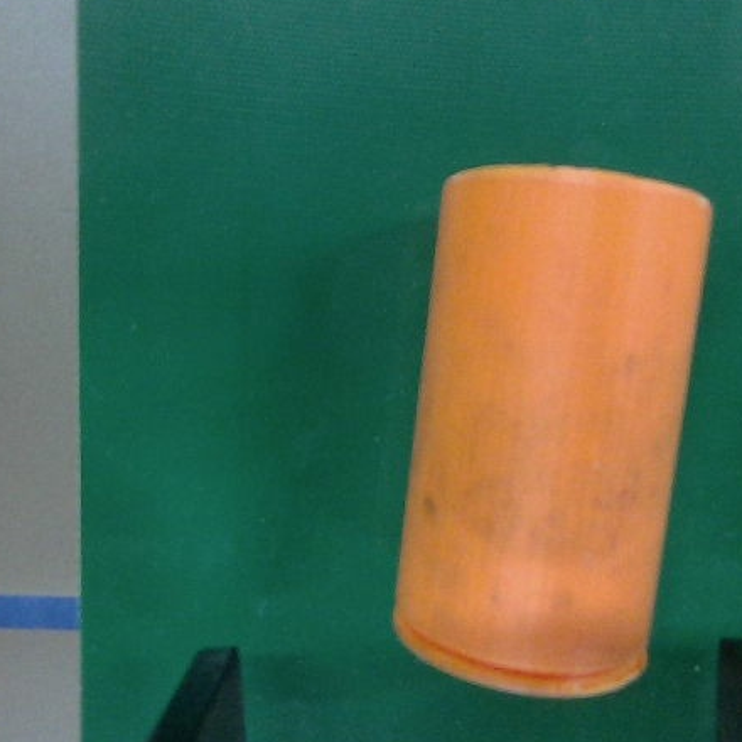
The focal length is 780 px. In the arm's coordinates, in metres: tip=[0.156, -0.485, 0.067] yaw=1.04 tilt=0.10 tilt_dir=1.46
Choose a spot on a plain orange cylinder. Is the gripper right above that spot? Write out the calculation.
Plain orange cylinder: pixel (569, 274)
Spot straight below the gripper: (471, 655)
Error right in the picture ≈ 0.010 m
Error up in the picture ≈ 0.076 m
Picture right, in the arm's axes = (cos(yaw), sin(yaw)) = (cos(1.04), sin(1.04)) = (0.506, 0.862)
Picture up, in the arm's axes = (-sin(yaw), cos(yaw)) = (-0.862, 0.506)
Move = error right × picture right + error up × picture up = 0.010 × (0.506, 0.862) + 0.076 × (-0.862, 0.506) = (-0.060, 0.047) m
New position = tip + move = (0.156, -0.485) + (-0.060, 0.047) = (0.096, -0.438) m
Length of the move = √((-0.060)² + 0.047²) = 0.076 m
Lined up (within 0.02 m)? 0.076 ≥ 0.02, so no
